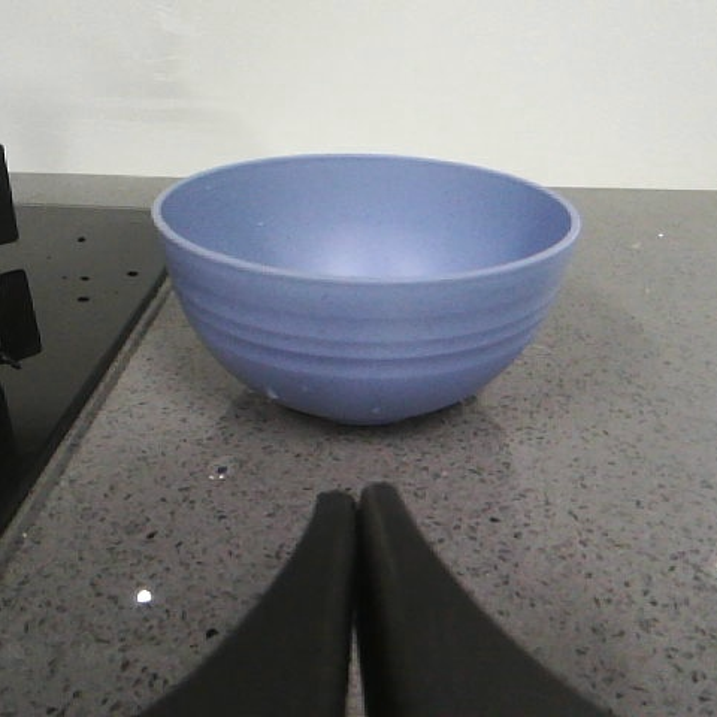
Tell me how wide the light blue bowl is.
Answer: 0.12 m
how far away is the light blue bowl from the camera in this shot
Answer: 0.20 m
